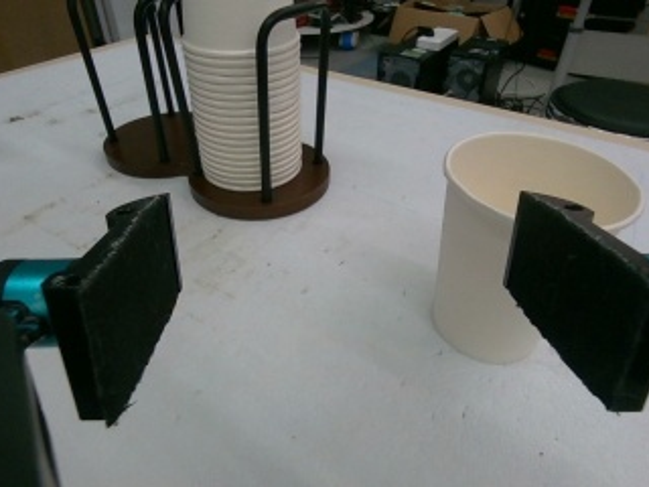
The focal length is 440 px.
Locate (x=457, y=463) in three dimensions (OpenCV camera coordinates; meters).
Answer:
(0.053, 0.088, 0.178)

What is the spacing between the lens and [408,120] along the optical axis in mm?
435

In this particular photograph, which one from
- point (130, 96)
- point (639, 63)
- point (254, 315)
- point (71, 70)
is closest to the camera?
point (254, 315)

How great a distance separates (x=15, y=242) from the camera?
278 millimetres

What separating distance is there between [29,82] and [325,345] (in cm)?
52.0

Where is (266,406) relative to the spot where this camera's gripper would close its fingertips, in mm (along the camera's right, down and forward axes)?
(-30, 66, 81)

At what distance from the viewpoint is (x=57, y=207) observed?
0.31 m

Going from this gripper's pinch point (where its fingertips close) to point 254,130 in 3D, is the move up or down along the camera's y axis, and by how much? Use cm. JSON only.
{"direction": "up", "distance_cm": 7.8}

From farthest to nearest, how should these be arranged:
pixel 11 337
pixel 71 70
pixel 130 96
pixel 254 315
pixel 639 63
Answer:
pixel 639 63
pixel 71 70
pixel 130 96
pixel 254 315
pixel 11 337

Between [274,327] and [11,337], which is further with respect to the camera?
[274,327]

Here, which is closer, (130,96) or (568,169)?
(568,169)

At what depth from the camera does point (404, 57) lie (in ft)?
5.12

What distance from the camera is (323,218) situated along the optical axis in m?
0.30

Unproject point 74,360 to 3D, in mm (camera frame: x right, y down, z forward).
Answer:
(-40, 19, 68)

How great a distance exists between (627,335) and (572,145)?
0.16m

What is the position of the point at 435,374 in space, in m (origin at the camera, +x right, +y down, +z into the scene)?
(0.052, 0.061, 0.209)

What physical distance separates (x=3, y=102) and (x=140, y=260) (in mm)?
515

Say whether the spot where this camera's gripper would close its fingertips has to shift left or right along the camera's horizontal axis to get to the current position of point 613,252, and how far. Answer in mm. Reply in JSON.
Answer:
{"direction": "right", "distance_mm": 45}

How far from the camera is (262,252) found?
275mm

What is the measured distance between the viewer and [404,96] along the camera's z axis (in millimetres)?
486

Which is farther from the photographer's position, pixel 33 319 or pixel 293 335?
pixel 293 335

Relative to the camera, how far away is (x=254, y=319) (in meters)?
0.23

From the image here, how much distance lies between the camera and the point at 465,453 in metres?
0.18

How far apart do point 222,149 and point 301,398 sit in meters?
0.17

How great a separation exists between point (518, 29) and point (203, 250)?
2840mm

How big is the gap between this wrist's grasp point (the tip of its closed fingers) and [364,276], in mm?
148

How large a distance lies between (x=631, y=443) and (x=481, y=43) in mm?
1869
